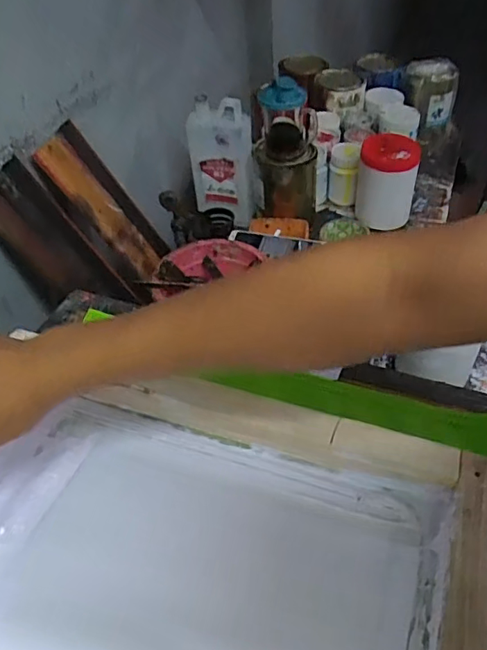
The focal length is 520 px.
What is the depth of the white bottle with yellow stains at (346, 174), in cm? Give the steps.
Edges: (347, 142), (339, 207)
Actual size ≈ 12.4 cm
Apparent size = √((347 - 339)² + (207 - 142)²) = 65 px
Distance = focal length × actual size / apparent size = 520 × 12.4 / 65 = 99.2 cm
